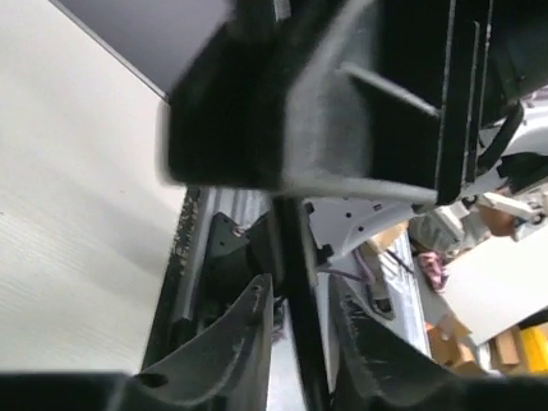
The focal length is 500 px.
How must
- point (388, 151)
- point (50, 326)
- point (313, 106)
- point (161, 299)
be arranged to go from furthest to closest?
point (161, 299)
point (50, 326)
point (388, 151)
point (313, 106)

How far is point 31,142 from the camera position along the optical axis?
481 millimetres

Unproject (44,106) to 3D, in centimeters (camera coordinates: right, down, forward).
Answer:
(-23.0, -10.0, 51.4)

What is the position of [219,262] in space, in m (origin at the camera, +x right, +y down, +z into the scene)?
(-0.062, 0.063, 0.570)

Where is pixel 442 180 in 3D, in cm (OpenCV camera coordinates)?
(4.4, -0.7, 12.9)

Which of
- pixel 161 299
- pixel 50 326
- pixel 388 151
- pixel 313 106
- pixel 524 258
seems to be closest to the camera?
pixel 313 106

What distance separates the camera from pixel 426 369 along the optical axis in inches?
3.02

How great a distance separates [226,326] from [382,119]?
2.18 inches

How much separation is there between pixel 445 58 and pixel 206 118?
7.5 cm

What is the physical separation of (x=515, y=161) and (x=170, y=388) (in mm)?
394

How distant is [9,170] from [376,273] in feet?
2.094

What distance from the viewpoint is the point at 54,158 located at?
19.41 inches

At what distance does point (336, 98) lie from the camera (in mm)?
89

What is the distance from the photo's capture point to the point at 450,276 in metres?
3.565

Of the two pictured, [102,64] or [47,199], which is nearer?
[47,199]

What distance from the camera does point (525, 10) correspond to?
7.84 inches

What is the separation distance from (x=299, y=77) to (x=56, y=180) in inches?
18.03

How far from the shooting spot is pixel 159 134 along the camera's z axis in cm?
63.8

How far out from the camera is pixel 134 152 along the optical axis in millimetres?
587

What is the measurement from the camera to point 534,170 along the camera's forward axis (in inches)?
15.73

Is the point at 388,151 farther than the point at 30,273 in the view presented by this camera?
No

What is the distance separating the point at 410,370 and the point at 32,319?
393 millimetres
